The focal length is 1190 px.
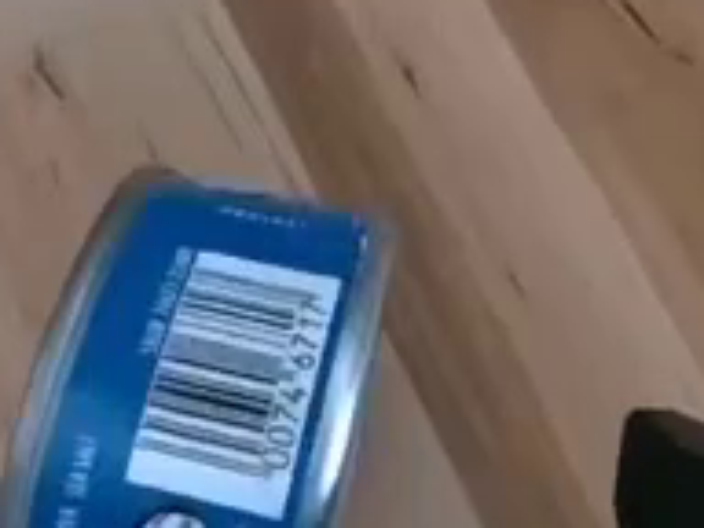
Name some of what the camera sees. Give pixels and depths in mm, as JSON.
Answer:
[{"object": "blue-labelled can", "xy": [185, 511], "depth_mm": 118}]

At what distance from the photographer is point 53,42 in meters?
0.230

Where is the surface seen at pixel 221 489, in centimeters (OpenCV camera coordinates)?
(-1.3, 2.3, 11.9)

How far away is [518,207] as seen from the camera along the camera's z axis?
0.218m

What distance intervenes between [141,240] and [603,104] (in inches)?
4.52

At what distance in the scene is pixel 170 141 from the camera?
0.223 metres

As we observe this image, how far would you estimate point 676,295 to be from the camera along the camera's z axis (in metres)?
0.212

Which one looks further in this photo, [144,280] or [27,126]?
[27,126]

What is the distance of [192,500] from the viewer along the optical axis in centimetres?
11.9

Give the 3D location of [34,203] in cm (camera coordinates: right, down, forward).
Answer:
(-6.0, -1.1, 21.9)

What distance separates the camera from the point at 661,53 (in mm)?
226

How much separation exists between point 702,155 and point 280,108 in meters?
0.075

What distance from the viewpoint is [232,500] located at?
0.119 m

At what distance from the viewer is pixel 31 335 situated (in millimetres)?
211

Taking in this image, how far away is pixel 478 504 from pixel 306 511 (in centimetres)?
8.6
